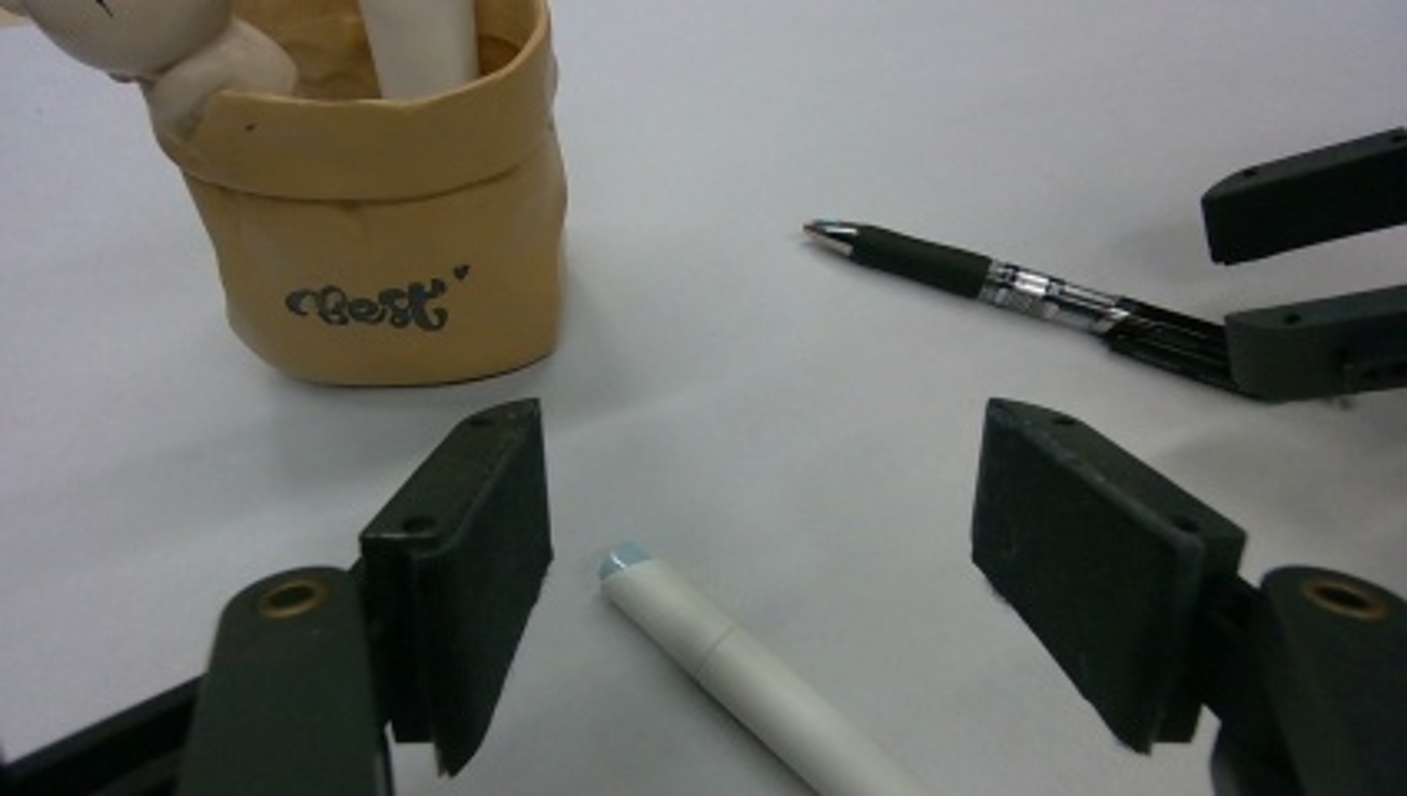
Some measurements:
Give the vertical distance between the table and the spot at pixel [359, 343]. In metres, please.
0.024 metres
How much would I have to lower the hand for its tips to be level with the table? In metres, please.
0.054 metres
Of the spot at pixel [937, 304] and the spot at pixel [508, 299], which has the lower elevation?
The spot at pixel [937, 304]
